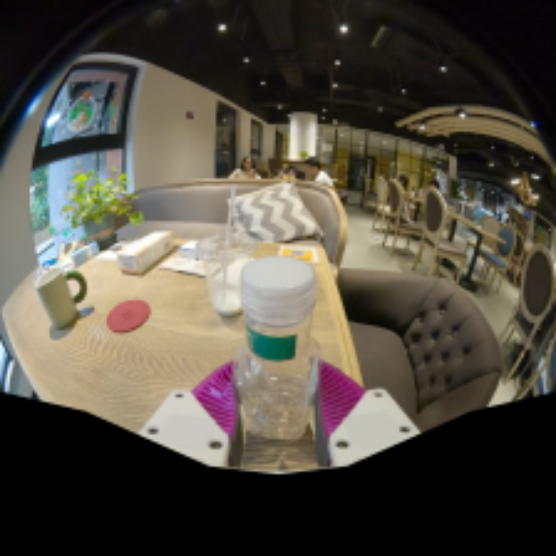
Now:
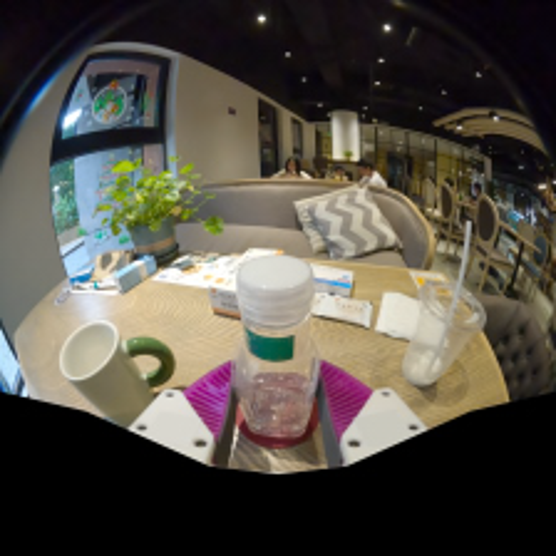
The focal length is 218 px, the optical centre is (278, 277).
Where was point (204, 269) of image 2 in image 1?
[127, 249]
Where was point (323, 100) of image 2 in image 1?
[284, 102]
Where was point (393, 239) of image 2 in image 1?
[313, 228]
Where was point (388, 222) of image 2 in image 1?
[310, 213]
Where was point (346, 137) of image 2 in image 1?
[303, 138]
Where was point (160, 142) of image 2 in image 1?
[120, 147]
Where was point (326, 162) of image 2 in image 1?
[281, 162]
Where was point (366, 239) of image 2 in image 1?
[284, 229]
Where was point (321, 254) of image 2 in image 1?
hidden
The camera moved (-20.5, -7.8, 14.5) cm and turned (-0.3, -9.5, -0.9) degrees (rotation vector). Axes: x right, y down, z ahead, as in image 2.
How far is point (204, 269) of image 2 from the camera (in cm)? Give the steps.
In image 1: (127, 249)
Lens distortion: too large to triangulate
Depth by eye ≈ 48.7 cm
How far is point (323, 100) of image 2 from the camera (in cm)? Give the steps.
In image 1: (284, 102)
Lens distortion: too large to triangulate
Depth by eye ≈ 358.7 cm
